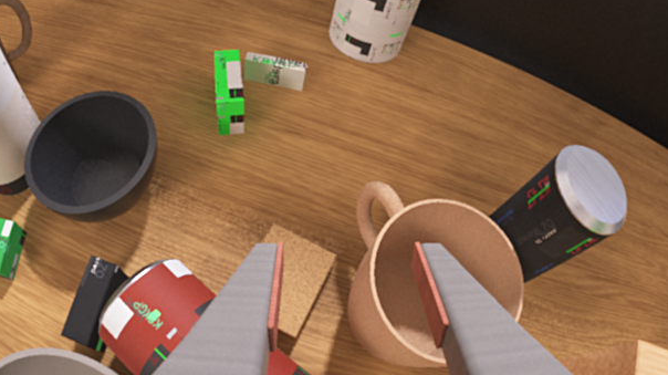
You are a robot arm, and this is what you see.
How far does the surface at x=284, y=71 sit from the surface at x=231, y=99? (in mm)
68 millimeters
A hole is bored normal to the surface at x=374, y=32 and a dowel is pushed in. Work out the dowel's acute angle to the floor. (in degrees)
0°
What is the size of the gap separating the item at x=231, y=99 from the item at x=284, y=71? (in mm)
7 millimeters
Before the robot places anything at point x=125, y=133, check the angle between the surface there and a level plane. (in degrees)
64°
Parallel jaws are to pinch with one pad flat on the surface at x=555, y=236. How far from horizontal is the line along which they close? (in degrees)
0°
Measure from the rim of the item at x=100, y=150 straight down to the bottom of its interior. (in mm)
43 millimeters
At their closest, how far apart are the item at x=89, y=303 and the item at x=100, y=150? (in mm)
22 millimeters
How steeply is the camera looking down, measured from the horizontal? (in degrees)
59°
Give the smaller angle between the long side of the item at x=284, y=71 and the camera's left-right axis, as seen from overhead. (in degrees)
8°
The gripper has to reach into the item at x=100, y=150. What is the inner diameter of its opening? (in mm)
85 millimeters
